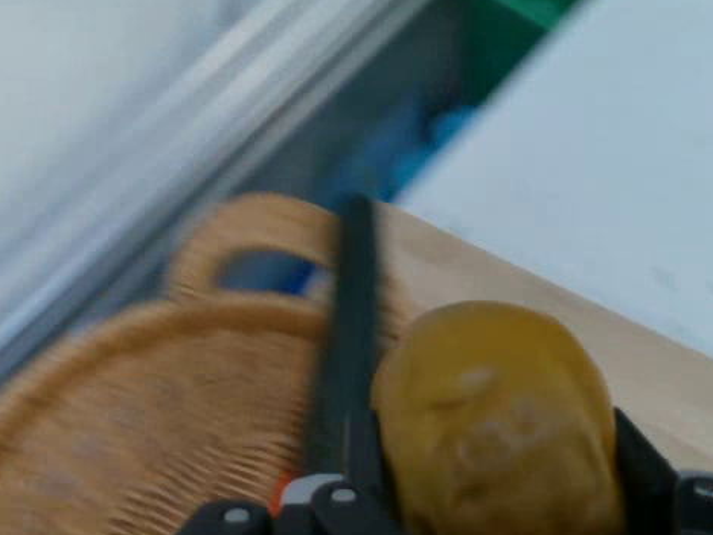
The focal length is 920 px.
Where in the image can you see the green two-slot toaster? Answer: I don't see any green two-slot toaster in this image.
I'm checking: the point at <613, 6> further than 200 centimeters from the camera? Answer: No
